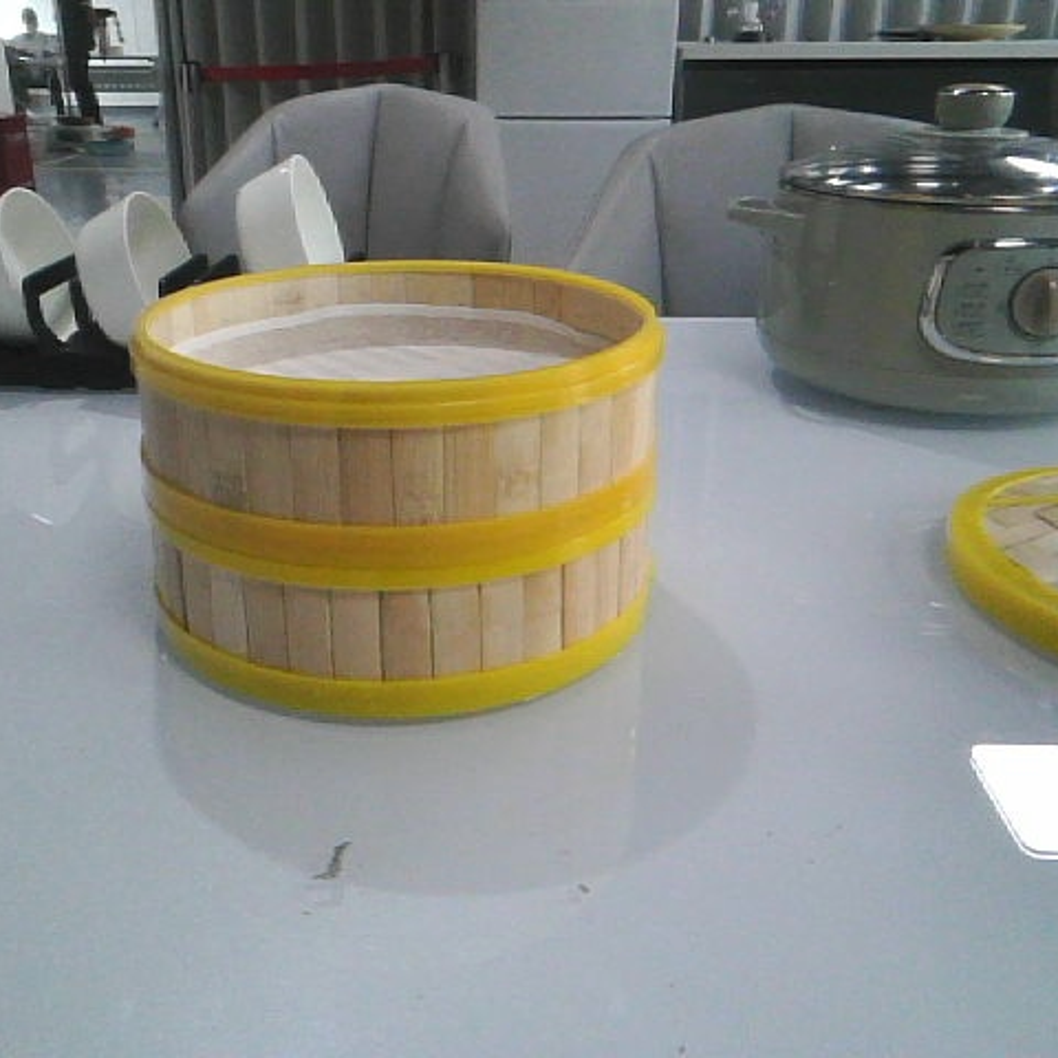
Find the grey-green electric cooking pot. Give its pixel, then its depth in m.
(895, 309), 0.659 m
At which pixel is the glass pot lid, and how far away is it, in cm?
(973, 153), 69.9 cm
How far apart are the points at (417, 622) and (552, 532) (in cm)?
5.8
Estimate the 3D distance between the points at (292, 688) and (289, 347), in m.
0.204
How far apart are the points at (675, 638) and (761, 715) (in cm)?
6.2
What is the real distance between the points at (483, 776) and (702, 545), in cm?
21.5
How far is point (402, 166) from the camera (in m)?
1.554
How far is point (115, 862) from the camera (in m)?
0.339
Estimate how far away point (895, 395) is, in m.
0.678
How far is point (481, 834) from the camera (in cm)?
35.0
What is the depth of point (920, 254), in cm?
64.5
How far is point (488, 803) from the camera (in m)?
0.364
